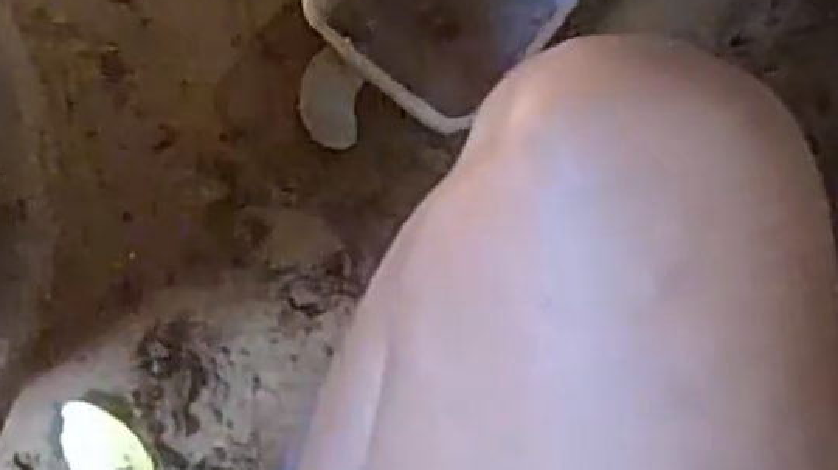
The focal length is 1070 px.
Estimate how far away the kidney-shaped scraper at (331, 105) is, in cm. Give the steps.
Endpoints: (334, 50), (323, 147)
Real span ≈ 6.5 cm
Span in the image = √((334 − 323)² + (147 − 50)²) = 98 px
Distance from the camera = focal length × real span / span in the image = 1070 × 6.5 / 98 = 71.0 cm
